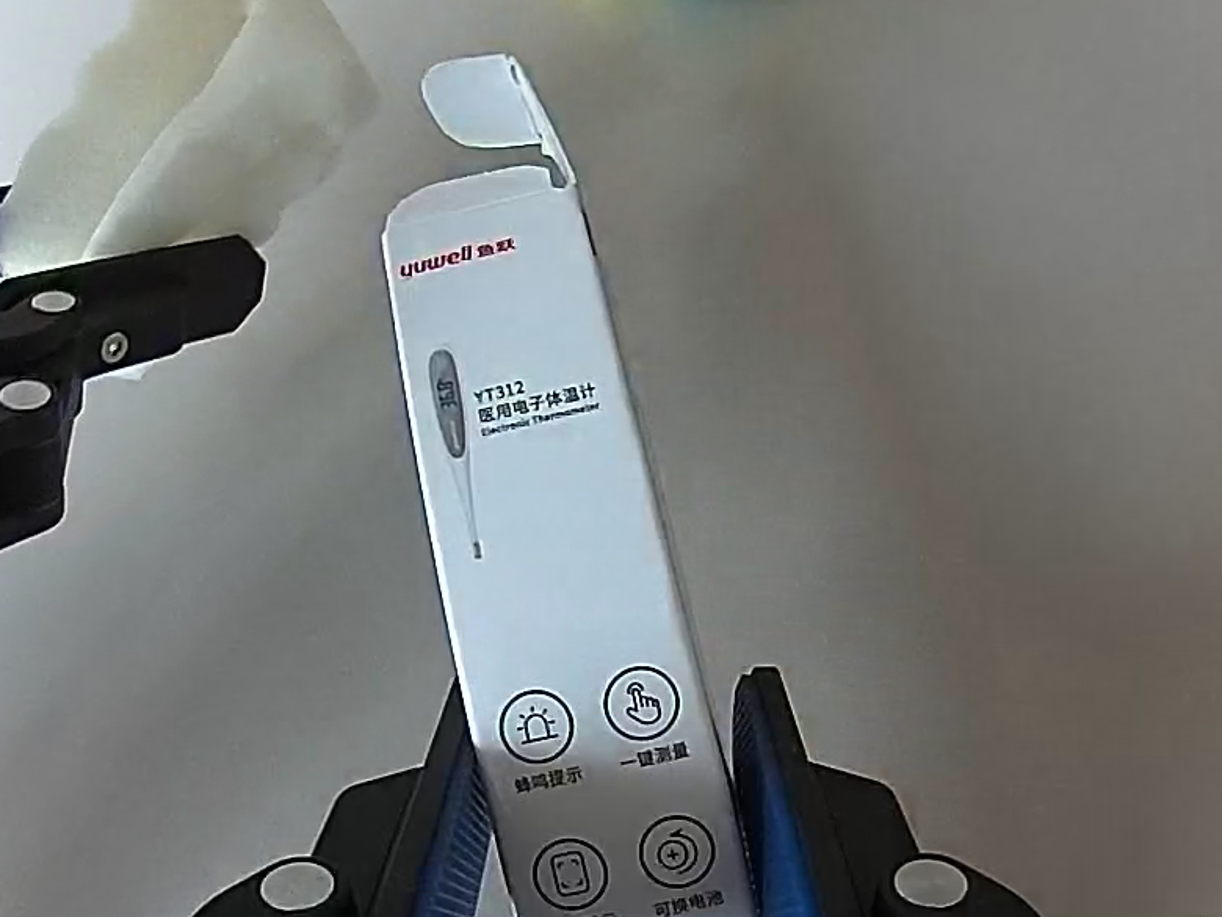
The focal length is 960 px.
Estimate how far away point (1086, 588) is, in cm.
16.8
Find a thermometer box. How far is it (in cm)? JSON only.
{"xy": [596, 737], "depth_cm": 10.2}
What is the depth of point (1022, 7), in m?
0.21
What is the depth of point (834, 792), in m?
0.09
